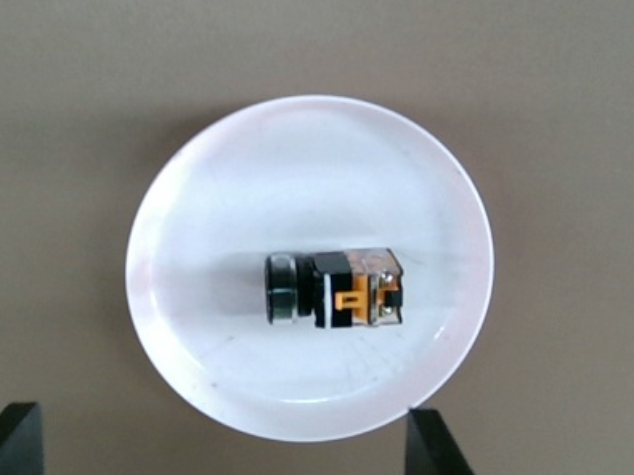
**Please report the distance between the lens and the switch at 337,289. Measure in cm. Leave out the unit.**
29.5

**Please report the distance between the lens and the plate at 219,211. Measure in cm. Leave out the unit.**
31.8

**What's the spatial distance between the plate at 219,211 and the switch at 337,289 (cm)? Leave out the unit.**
7.3

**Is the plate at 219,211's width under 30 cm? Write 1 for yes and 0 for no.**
1

